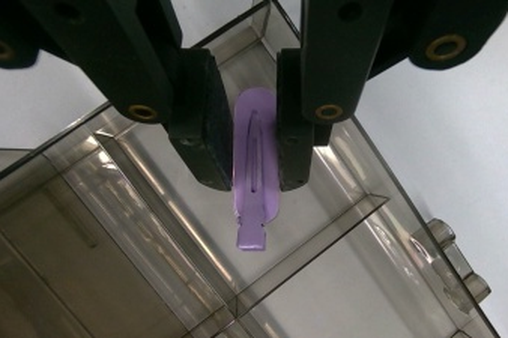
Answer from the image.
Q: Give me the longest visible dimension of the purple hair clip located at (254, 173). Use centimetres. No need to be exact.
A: 4
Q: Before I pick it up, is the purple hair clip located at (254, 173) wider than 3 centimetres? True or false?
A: False
